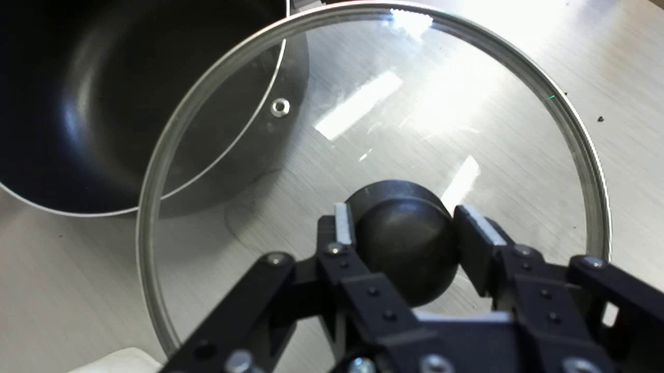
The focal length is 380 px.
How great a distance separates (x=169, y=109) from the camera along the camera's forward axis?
0.356m

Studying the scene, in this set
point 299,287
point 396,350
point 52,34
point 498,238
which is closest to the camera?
point 396,350

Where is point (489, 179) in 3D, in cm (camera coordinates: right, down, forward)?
(12.3, -0.7, 29.7)

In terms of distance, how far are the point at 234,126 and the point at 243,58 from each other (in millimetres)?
36

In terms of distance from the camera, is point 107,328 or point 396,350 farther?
point 107,328

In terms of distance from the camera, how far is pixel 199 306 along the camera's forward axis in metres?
0.325

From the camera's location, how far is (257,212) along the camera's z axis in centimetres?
32.8

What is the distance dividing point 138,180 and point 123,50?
0.134 m

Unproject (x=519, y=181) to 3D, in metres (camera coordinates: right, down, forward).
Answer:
(0.144, -0.005, 0.293)

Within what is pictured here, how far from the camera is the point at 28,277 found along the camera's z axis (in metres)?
0.361

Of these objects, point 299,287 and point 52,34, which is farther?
point 52,34

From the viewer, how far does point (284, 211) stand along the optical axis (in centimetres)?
32.3

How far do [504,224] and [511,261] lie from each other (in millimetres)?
185

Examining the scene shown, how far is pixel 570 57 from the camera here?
0.986 ft

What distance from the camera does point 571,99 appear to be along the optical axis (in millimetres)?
296

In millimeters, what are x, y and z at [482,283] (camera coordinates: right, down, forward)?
(55, 35, 139)

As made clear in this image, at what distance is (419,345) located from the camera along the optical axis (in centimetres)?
7.7

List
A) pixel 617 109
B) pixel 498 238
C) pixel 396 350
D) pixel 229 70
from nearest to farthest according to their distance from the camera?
pixel 396 350, pixel 498 238, pixel 229 70, pixel 617 109

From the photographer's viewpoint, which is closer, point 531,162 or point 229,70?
point 229,70

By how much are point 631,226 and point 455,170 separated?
12.9 cm

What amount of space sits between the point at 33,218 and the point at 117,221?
93 millimetres

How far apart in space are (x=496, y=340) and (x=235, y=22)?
1.158ft

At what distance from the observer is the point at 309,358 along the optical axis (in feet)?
0.990
